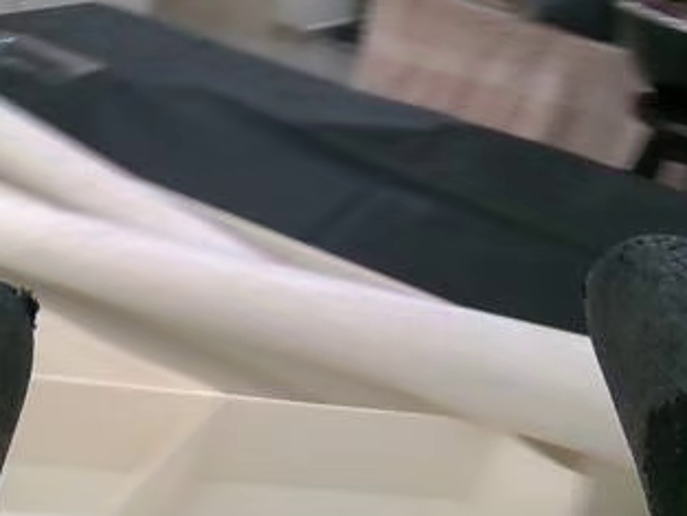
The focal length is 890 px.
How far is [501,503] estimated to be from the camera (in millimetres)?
271

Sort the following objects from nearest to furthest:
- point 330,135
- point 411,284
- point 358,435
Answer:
point 358,435 → point 411,284 → point 330,135

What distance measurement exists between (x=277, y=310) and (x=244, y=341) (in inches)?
0.58

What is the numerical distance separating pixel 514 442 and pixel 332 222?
0.22 metres

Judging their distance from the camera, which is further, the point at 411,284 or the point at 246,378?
the point at 411,284

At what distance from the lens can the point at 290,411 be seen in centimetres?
27.0

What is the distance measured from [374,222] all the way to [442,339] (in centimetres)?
21.0

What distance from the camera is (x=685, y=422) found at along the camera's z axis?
0.09 m

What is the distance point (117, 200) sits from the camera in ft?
1.14

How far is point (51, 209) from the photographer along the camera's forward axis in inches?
12.82

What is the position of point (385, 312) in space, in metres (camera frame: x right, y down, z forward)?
(0.012, 0.017, 0.288)

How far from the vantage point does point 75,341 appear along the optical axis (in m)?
0.28

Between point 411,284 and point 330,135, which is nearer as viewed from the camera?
point 411,284

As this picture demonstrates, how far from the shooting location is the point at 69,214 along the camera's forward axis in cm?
32.4

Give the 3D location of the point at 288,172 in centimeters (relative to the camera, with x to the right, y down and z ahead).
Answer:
(-3.3, -5.0, 52.0)

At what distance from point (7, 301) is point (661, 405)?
6.6cm

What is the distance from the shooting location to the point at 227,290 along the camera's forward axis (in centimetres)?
29.4

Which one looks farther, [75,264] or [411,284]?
[411,284]

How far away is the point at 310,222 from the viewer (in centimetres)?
46.1

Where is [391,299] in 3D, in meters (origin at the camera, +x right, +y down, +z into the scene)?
(0.015, 0.013, 0.295)

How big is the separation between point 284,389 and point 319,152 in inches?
11.56

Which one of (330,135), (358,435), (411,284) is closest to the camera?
(358,435)
